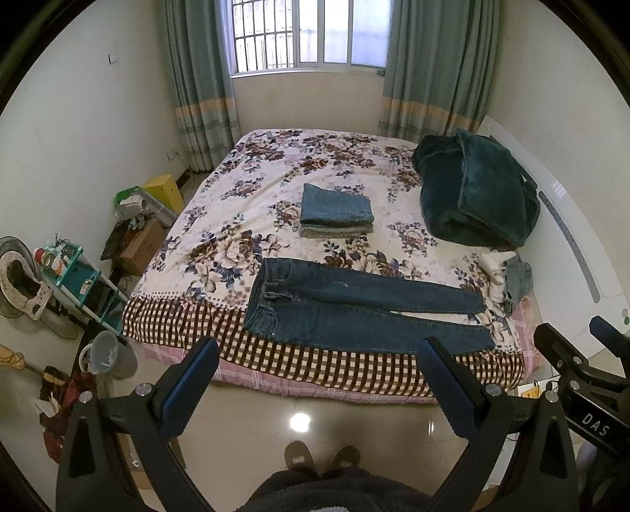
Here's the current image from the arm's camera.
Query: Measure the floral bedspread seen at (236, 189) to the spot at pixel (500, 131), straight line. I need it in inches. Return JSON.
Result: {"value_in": 73.0}
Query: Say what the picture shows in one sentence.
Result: A wide-angle view of a bedroom shows a pair of blue jeans laid flat on a floral bedspread, with folded clothes and a dark green blanket nearby and black robotic arms in the foreground.
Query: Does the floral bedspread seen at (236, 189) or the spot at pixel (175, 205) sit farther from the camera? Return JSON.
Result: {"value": "spot at pixel (175, 205)"}
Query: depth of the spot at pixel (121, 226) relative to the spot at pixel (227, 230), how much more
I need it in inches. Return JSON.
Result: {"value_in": 10.2}
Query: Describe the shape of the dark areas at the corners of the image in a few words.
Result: Curved, rounded dark edges
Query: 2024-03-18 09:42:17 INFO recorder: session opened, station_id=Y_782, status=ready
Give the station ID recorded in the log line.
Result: Y_782
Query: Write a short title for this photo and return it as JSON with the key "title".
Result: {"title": "Jeans Laid Out on a Floral Bed"}
